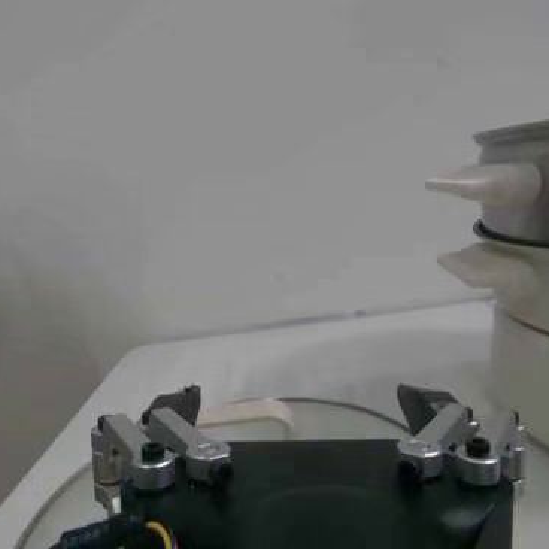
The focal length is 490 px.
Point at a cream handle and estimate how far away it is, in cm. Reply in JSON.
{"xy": [503, 185], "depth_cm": 29.4}
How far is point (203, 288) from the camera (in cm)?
68.4
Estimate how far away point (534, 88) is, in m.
0.625
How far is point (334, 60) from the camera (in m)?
0.620
